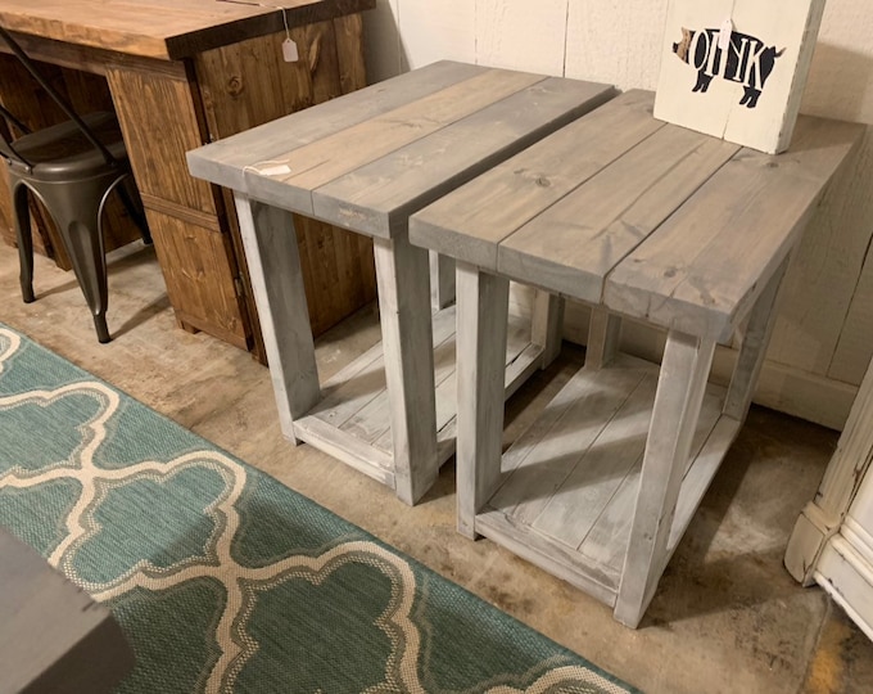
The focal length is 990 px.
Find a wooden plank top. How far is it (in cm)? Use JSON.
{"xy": [641, 215], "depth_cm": 141.5}
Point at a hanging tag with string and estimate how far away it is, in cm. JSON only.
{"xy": [289, 44], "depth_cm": 197.3}
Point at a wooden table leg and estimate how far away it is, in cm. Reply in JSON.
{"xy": [664, 469], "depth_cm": 142.3}
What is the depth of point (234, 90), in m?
1.914
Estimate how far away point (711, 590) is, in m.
1.677
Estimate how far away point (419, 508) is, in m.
1.844
